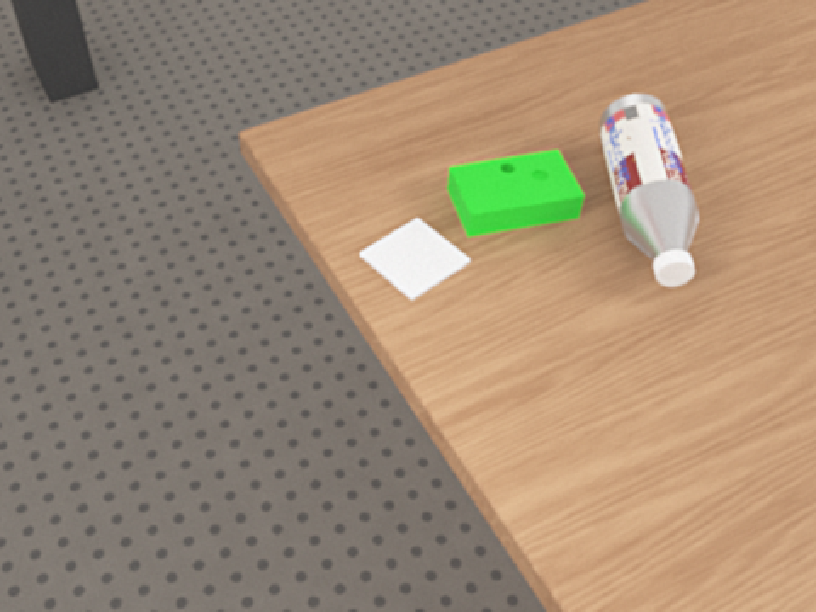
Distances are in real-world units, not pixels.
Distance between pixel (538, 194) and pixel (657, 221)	10.8 cm
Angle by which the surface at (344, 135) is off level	0 degrees
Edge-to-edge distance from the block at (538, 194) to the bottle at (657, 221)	2.8 cm
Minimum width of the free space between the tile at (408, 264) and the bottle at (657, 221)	13.6 cm
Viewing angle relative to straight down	41 degrees
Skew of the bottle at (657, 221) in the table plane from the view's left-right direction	89 degrees
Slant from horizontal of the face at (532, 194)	2 degrees
